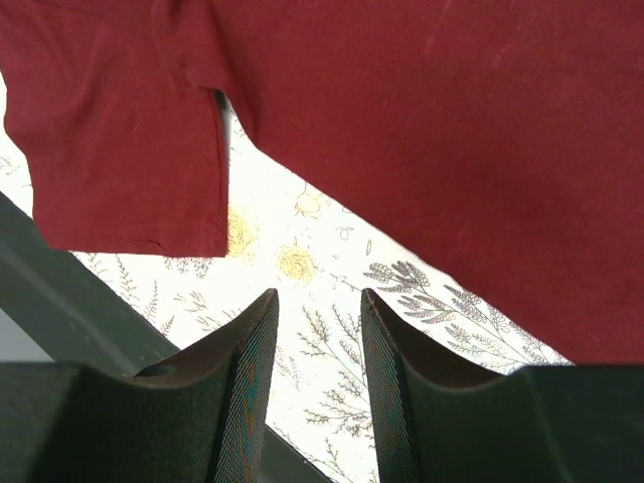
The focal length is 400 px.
tool tip to the floral cloth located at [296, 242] ... 7.5 centimetres
